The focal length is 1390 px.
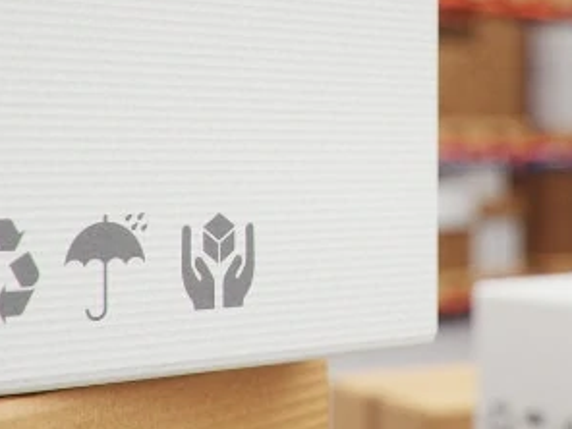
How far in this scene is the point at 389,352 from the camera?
581 cm

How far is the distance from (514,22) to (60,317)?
6.52 m

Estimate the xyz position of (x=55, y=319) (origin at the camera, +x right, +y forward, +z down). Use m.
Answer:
(-0.18, 1.07, 0.08)

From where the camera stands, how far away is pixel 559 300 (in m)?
2.08

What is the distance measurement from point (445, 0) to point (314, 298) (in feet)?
19.2

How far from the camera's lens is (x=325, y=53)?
1.23 metres

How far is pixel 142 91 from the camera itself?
111 cm

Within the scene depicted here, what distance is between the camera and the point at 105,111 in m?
1.09

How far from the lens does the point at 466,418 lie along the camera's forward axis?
2.46 m

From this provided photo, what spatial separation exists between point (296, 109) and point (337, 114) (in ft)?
0.16

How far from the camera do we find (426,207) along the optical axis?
1324mm

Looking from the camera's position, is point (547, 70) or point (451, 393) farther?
point (547, 70)

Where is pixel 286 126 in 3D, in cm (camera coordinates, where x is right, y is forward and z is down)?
(0, 121, -8)

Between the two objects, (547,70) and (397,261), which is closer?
(397,261)

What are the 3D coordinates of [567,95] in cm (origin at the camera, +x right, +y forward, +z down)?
(154, 752, -65)

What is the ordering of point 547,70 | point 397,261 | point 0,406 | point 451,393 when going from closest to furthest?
point 0,406 < point 397,261 < point 451,393 < point 547,70

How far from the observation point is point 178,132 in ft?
3.72

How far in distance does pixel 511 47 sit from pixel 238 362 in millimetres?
6238

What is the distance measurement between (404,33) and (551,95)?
6357 mm

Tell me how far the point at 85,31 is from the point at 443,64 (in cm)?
559

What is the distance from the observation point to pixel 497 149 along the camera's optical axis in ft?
23.0

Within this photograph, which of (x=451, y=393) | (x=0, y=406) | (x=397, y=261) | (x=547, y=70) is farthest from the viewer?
(x=547, y=70)
